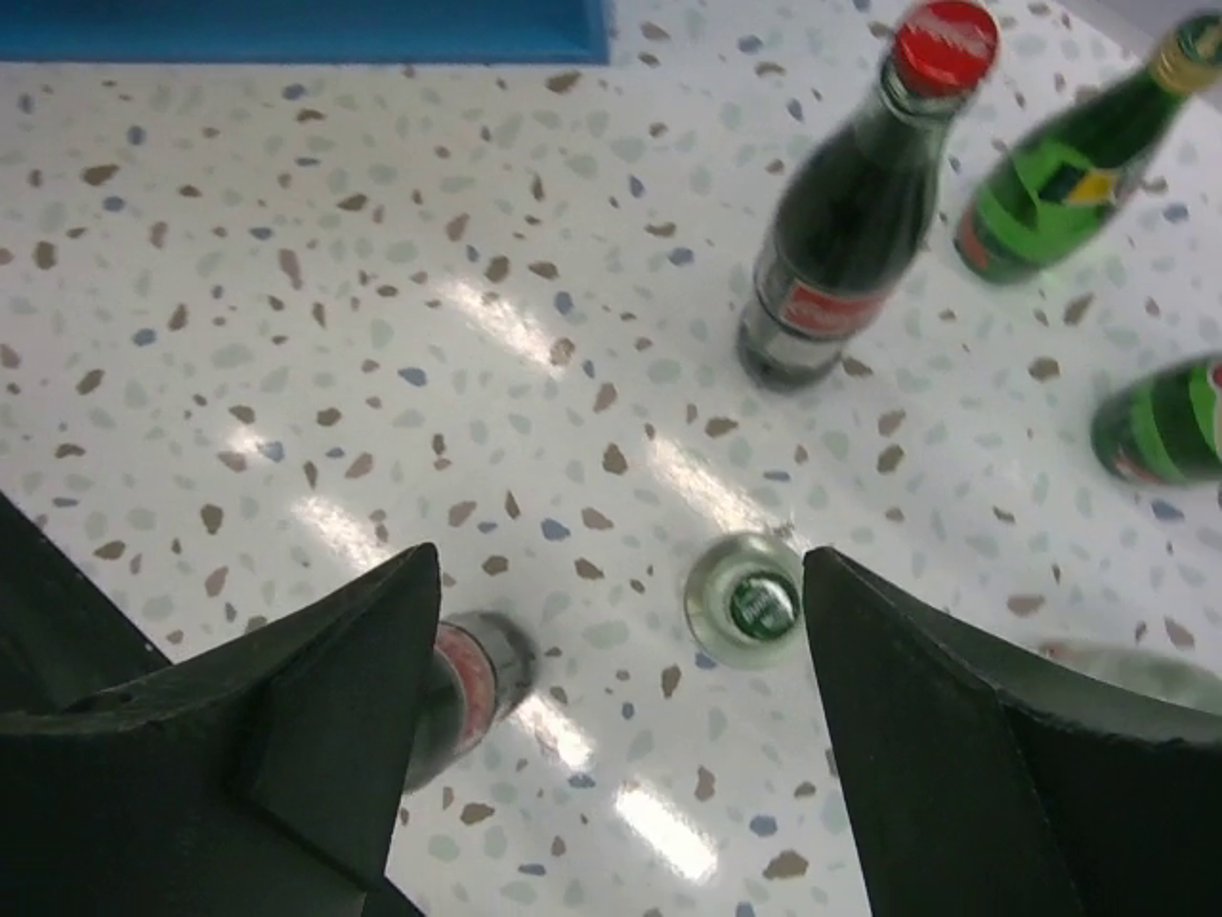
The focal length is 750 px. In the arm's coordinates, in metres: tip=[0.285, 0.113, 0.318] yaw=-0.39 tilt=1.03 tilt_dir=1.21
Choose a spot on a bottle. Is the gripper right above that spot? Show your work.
Bottle: pixel (854, 211)
Going straight down, the gripper lands at: (646, 580)
Error right in the picture ~ 0.077 m
Error up in the picture ~ 0.126 m
Picture right, in the arm's axes = (cos(yaw), sin(yaw)) = (cos(-0.39), sin(-0.39)) = (0.925, -0.380)
Picture up, in the arm's axes = (-sin(yaw), cos(yaw)) = (0.380, 0.925)
Move = error right * picture right + error up * picture up = 0.077 * (0.925, -0.380) + 0.126 * (0.380, 0.925) = (0.119, 0.087) m
New position = tip + move = (0.285, 0.113) + (0.119, 0.087) = (0.404, 0.200) m
Length of the move = sqrt(0.119**2 + 0.087**2) = 0.147 m
Lined up (within 0.02 m)? 0.147 >= 0.02, so no
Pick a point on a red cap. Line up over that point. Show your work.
Red cap: pixel (948, 39)
Going straight down, the gripper lands at: (646, 580)
Error right in the picture ~ 0.085 m
Error up in the picture ~ 0.136 m
Picture right, in the arm's axes = (cos(yaw), sin(yaw)) = (cos(-0.39), sin(-0.39)) = (0.925, -0.380)
Picture up, in the arm's axes = (-sin(yaw), cos(yaw)) = (0.380, 0.925)
Move = error right * picture right + error up * picture up = 0.085 * (0.925, -0.380) + 0.136 * (0.380, 0.925) = (0.130, 0.094) m
New position = tip + move = (0.285, 0.113) + (0.130, 0.094) = (0.415, 0.207) m
Length of the move = sqrt(0.130**2 + 0.094**2) = 0.160 m
Already lined up (within 0.02 m)? 0.160 >= 0.02, so no
